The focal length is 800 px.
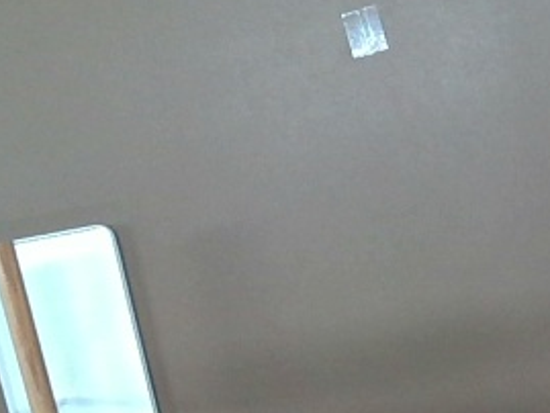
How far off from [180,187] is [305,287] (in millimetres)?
111

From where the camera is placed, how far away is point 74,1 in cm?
57.8

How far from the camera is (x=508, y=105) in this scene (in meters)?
0.528

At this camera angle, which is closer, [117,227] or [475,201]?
[475,201]

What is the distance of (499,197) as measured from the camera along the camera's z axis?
20.92 inches

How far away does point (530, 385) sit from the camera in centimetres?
53.3

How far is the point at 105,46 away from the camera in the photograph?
576 millimetres

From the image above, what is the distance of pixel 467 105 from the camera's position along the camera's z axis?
0.533 m

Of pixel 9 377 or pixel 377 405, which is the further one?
pixel 9 377

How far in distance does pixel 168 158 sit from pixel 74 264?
10.2 cm

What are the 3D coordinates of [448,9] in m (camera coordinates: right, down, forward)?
(0.117, -0.131, 0.532)

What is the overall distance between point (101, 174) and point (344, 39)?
193 millimetres

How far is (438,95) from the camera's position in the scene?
0.536m

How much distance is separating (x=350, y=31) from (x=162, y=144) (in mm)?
150

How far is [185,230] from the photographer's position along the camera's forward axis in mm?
572

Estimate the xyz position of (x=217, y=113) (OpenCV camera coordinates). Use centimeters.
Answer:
(-3.7, -6.2, 56.4)
